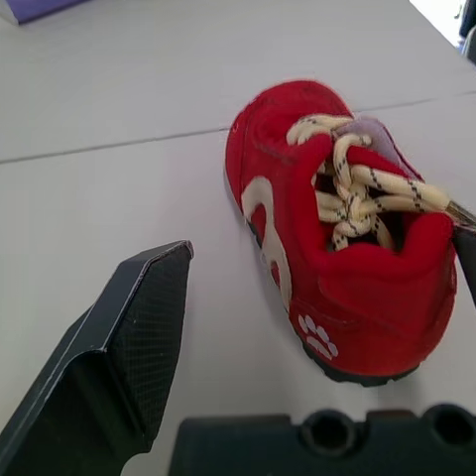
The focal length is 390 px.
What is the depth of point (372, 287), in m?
0.09
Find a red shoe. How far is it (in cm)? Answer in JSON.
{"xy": [363, 273], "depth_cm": 9.1}
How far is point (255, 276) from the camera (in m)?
0.16
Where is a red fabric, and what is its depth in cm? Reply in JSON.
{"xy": [380, 301], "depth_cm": 9.5}
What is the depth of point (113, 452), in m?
0.07
